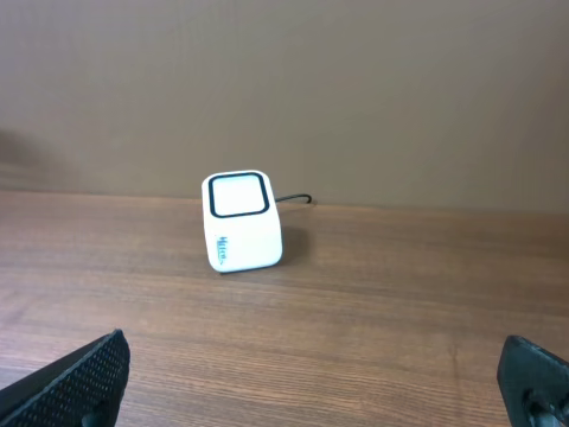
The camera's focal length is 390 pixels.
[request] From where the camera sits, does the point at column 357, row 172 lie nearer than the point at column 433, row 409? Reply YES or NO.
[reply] NO
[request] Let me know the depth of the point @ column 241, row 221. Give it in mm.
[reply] Its depth is about 470 mm.
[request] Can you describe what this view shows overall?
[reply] A small white device with a black-outlined panel sits on a brown wood-grain surface, with a short dark cable behind it. A plain brownish-grey backdrop rises behind the surface. Two dark, ribbed gripper fingers reach in from the lower corners.
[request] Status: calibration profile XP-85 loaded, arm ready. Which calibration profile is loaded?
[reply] The loaded calibration profile is XP-85.
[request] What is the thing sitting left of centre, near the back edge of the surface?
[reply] It is a small white, rounded-corner device with a black-outlined panel on top.
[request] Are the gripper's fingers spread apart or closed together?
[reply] They are spread wide apart.
